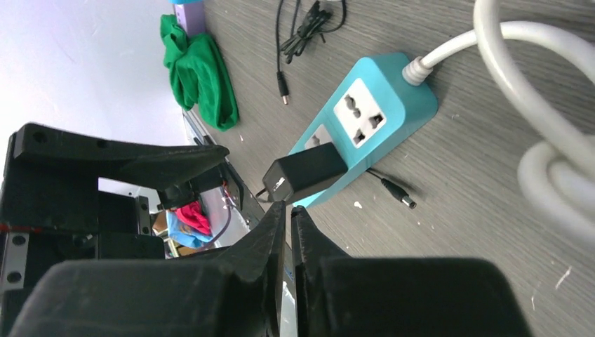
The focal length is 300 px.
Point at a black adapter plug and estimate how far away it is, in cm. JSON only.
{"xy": [302, 173], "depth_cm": 19.8}
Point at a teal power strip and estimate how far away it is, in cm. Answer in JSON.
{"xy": [377, 109], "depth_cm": 18.0}
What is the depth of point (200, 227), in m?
1.063
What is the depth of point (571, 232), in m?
0.079
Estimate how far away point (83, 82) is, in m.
0.691
